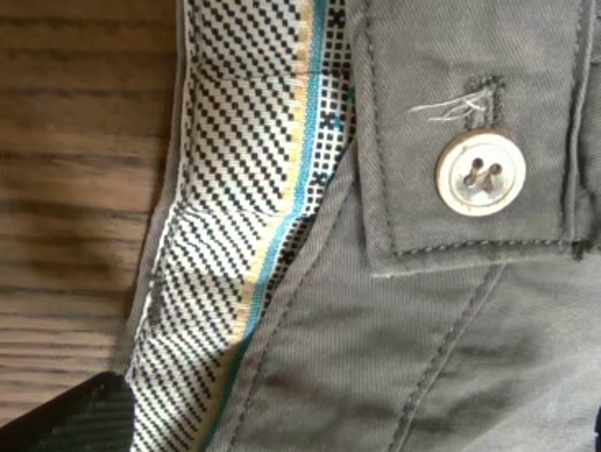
**Starting from the middle of the photo, should the arm slide left or right to avoid the pale button seen at 481,178?**
left

**Which vertical rule-of-thirds line is the pale button seen at 481,178 farther from: left or right?**
left

